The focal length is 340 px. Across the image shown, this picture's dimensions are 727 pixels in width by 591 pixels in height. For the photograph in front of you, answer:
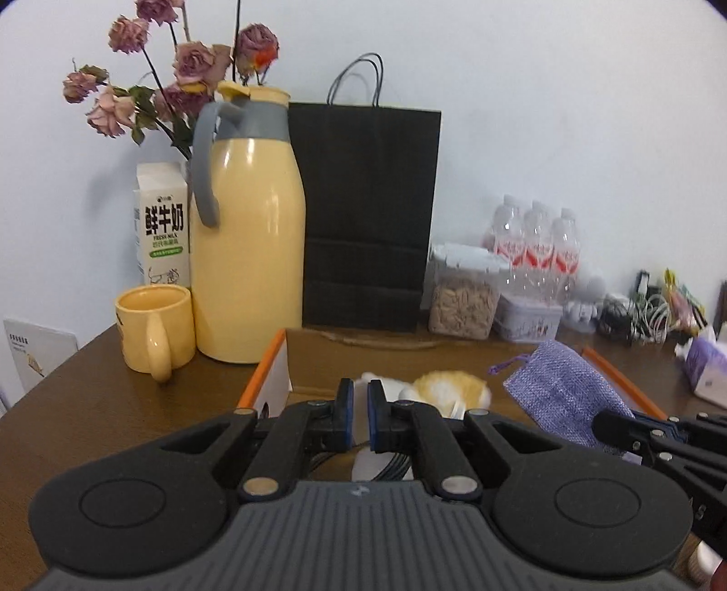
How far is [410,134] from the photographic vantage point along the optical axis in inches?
16.58

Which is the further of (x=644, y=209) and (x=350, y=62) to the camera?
(x=644, y=209)

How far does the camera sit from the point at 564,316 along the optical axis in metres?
0.60

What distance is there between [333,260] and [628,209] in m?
0.64

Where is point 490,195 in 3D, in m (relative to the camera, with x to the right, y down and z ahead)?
(0.232, -0.195, 0.556)

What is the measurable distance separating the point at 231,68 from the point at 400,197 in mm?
295

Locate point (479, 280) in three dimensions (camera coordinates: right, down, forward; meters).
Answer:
(0.171, -0.035, 0.472)

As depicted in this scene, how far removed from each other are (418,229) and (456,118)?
0.24 metres

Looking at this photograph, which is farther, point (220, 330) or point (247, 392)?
point (220, 330)

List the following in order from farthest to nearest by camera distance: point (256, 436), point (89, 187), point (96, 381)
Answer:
point (89, 187) > point (96, 381) > point (256, 436)

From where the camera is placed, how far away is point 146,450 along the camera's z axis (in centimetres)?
6.2

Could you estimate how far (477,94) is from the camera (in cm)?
49.3

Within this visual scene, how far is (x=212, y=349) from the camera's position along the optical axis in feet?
1.20

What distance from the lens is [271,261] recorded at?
35.2cm

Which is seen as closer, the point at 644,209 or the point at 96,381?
the point at 96,381

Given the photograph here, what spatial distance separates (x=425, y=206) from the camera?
45.2cm

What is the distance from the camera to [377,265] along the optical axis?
484 millimetres

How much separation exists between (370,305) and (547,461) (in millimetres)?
439

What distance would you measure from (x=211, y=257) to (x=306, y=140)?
0.23 meters

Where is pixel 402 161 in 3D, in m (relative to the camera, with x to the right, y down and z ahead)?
(0.057, -0.196, 0.435)

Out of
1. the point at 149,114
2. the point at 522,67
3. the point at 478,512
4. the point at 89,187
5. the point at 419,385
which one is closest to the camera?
the point at 478,512

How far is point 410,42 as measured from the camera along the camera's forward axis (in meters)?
0.46

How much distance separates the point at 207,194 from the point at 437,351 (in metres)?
0.26
